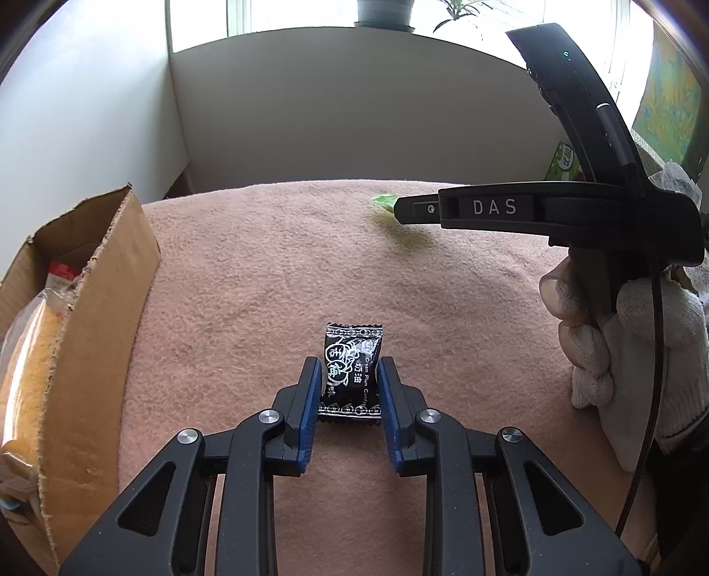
Point (191, 123) farther than point (170, 324) by? I need it in mm. Reply in plain English. -> 350mm more distance.
Between point (309, 348) and point (359, 405), which is nearer the lens? Reply in plain English. -> The nearer one is point (359, 405).
Tell me the distance from the viewpoint to point (219, 406). I need it in mm. Reply in plain English. -> 118mm or so.
Say the depth of point (392, 145). I need it in mm. Reply in plain English. -> Close to 627mm.
